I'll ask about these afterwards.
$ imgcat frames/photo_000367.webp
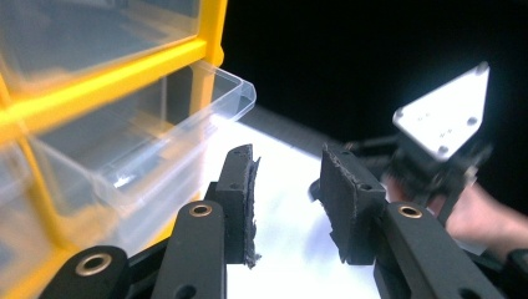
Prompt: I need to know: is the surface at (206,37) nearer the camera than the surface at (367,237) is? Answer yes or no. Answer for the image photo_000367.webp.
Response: no

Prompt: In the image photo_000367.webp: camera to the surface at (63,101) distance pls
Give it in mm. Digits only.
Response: 110

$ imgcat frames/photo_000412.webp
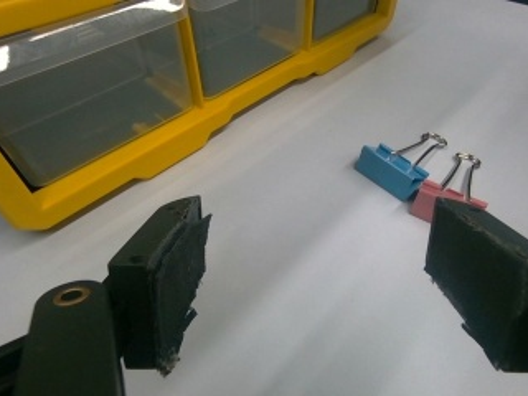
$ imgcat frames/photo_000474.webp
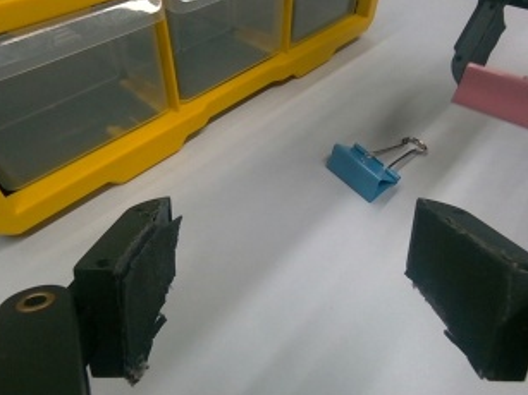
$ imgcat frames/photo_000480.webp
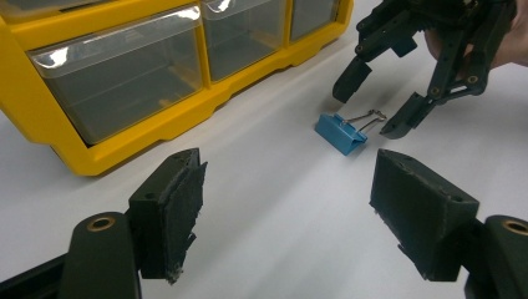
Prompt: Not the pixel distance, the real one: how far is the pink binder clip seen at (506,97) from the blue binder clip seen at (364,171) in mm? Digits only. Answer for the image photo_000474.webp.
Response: 88

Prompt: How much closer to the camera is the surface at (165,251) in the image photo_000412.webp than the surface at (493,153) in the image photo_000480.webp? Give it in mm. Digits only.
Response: 181

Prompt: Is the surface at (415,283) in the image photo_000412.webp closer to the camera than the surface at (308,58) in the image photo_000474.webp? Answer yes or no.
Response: yes

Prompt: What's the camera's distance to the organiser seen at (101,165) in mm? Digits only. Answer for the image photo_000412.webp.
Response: 228

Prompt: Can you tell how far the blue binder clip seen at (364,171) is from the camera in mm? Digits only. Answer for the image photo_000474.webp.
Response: 244

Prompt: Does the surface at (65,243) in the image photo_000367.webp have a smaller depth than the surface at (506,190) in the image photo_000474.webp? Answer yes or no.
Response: yes

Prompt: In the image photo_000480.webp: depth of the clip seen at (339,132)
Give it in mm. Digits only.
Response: 249

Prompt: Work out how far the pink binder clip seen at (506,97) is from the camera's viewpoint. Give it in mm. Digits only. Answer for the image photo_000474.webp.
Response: 179

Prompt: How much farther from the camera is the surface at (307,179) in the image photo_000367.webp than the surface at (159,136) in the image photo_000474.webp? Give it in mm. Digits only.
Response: 170

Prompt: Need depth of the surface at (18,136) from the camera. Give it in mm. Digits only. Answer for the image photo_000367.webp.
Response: 99

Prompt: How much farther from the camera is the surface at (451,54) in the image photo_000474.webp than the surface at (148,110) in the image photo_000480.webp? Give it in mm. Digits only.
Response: 152

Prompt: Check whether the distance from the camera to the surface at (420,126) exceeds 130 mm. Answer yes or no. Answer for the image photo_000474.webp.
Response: yes

